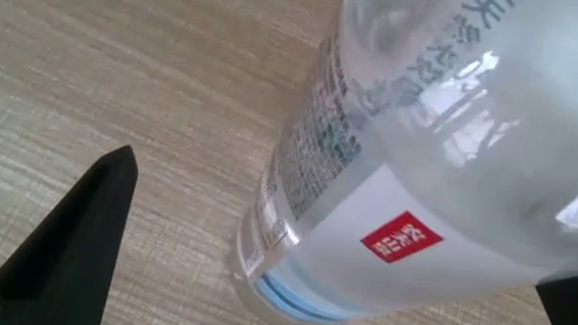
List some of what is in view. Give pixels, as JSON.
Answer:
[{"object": "bottle", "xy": [454, 140]}]

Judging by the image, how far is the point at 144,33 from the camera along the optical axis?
0.23 meters

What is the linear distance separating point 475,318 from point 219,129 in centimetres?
15.2

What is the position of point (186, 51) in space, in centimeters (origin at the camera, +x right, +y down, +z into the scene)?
(-5.2, -5.6, 22.8)

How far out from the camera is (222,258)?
0.20 metres

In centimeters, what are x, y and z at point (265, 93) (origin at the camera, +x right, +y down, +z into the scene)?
(-1.2, -3.5, 23.0)

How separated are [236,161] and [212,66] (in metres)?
0.05

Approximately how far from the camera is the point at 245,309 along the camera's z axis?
0.19 metres

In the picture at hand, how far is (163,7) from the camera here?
23.2 cm

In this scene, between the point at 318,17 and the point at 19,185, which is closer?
the point at 19,185

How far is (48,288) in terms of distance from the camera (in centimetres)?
7.3

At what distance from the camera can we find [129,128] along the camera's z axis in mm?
206

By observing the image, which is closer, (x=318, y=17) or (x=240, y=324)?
(x=240, y=324)

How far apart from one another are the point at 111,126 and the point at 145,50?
45 mm

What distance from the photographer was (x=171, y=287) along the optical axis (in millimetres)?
185

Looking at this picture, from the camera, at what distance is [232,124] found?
0.22m
